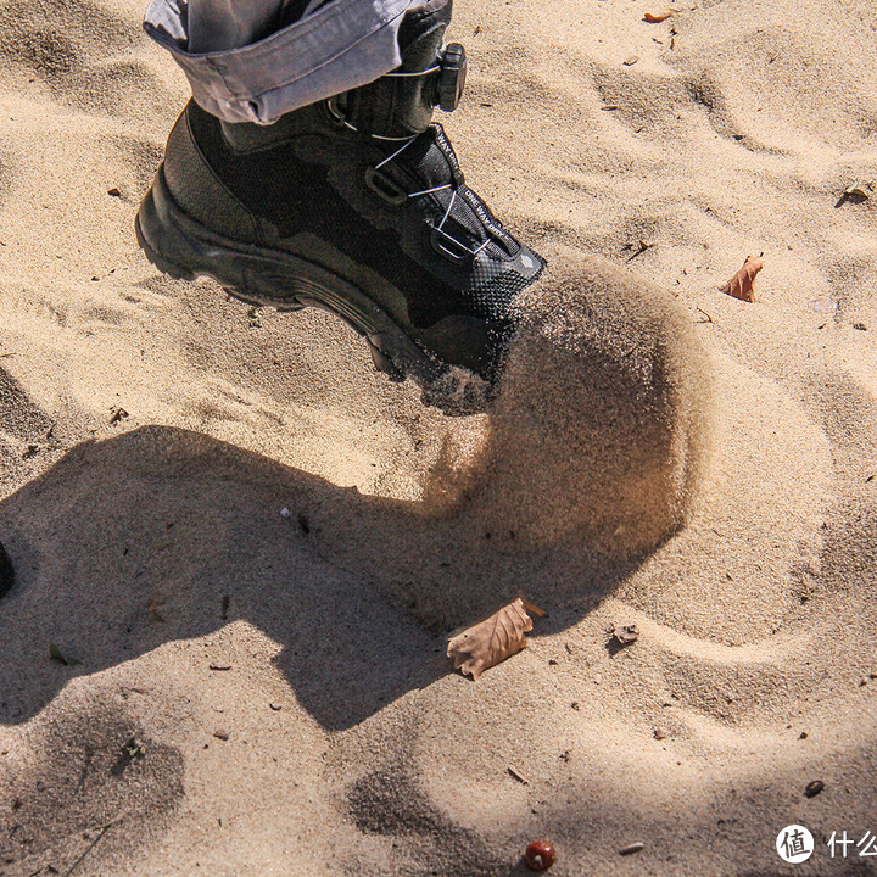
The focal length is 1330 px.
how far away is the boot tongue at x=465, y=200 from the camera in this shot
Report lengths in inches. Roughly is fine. 34
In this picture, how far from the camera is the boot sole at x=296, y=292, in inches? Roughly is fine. 36
